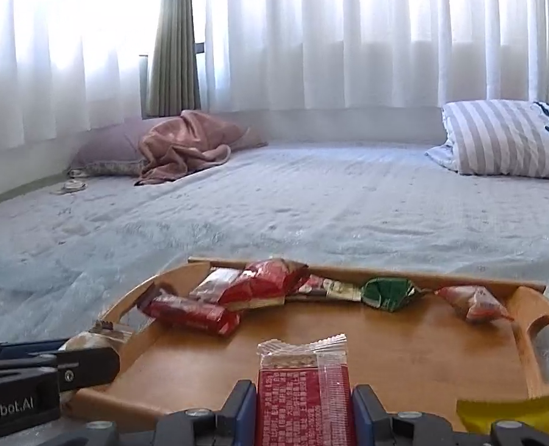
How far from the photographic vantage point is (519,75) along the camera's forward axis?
142.7cm

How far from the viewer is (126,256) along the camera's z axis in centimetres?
53.2

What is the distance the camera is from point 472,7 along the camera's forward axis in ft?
4.668

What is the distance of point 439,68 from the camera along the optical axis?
1530mm

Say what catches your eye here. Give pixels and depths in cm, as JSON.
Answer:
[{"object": "wooden tray", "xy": [402, 346], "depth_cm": 33.1}, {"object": "yellow snack bag", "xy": [542, 413], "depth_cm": 17.2}]

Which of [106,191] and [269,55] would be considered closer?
[106,191]

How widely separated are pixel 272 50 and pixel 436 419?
1797 millimetres

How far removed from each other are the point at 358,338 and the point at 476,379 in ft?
0.331

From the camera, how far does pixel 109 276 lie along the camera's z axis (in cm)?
48.6

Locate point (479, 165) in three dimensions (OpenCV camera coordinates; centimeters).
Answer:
(52.0, -16.0, 108.2)

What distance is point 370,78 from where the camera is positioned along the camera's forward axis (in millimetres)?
1637

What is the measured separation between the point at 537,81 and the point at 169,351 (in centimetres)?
158.4

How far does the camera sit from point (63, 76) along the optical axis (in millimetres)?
1269

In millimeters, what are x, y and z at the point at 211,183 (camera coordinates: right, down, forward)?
(-146, -93, 1059)

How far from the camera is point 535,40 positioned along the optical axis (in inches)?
53.21

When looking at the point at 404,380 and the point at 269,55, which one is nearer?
the point at 404,380

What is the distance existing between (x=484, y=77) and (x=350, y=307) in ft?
4.670

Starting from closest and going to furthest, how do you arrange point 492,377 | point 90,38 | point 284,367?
point 284,367, point 492,377, point 90,38
